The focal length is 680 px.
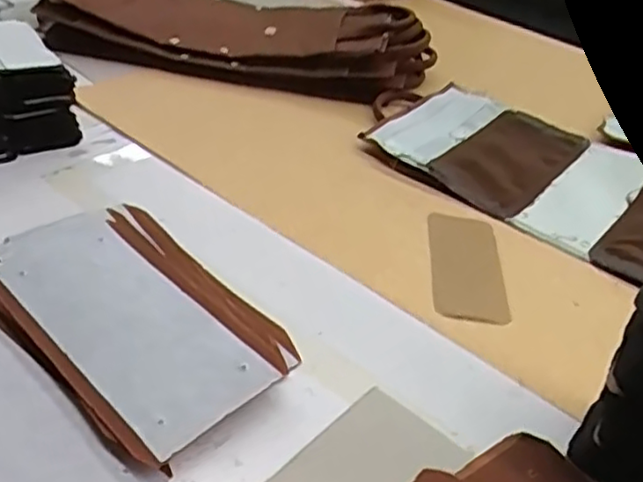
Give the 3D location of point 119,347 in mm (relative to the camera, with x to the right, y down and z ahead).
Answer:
(-153, 81, 515)

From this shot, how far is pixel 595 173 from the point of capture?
0.836m

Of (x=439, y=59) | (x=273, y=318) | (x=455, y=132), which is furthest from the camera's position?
(x=439, y=59)

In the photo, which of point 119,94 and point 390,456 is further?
point 119,94

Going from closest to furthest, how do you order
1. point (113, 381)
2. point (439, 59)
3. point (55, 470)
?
point (55, 470)
point (113, 381)
point (439, 59)

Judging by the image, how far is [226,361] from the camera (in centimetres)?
51.4

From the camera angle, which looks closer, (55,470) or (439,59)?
(55,470)

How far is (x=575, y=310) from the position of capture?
648 millimetres

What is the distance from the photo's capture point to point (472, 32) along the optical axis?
1054mm

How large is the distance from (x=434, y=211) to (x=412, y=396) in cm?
26.8

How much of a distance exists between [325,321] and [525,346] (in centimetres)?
18.0

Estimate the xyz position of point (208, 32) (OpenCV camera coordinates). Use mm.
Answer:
(-180, -330, 1080)

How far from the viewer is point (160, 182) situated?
2.387 feet

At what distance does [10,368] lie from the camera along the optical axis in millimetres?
516

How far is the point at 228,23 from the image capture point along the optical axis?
1.094 metres

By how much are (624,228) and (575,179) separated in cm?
9.5

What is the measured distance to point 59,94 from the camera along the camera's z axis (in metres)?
0.751

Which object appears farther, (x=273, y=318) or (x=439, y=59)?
(x=439, y=59)

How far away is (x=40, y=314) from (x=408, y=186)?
423mm

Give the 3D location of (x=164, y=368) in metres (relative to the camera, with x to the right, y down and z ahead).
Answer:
(-0.115, 0.094, 0.502)

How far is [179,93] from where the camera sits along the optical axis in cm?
91.9

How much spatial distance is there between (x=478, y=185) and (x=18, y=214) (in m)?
0.502

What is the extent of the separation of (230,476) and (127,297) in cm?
17.0
